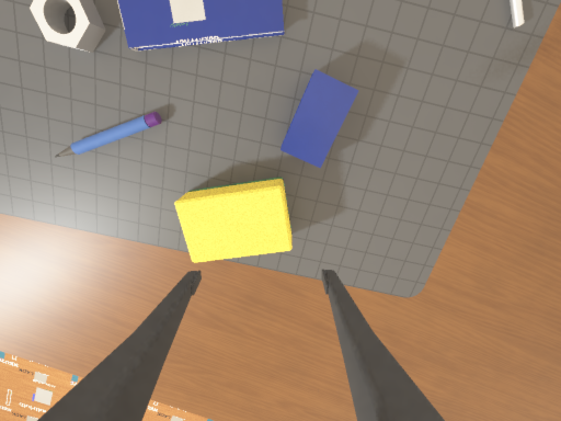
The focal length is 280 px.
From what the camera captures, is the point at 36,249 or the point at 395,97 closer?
the point at 395,97

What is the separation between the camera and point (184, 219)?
0.804 feet

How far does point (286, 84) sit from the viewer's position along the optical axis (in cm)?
23.8

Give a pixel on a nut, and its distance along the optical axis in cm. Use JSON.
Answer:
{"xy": [56, 25], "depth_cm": 21.9}

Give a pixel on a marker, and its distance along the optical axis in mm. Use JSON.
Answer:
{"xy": [113, 134], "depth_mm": 246}

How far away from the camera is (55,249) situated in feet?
0.989

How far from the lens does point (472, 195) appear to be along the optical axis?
0.877 ft

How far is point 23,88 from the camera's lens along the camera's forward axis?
0.806ft

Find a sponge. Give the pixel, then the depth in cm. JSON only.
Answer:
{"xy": [236, 219], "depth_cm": 24.3}

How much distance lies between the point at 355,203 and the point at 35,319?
1.319 feet

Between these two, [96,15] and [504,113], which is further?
[504,113]

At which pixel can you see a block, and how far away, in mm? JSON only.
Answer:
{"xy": [318, 118], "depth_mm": 221}

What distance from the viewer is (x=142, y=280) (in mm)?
312

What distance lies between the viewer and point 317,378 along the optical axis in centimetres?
35.6

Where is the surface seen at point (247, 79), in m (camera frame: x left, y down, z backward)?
(0.029, -0.113, -0.238)

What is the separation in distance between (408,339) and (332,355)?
0.303 ft

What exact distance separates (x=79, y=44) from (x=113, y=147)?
83 mm

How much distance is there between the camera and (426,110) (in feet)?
0.794

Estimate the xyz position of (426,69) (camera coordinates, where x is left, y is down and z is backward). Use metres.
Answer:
(-0.122, -0.118, -0.231)

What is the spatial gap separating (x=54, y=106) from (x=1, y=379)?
209.9cm

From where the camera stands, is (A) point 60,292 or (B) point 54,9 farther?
(A) point 60,292
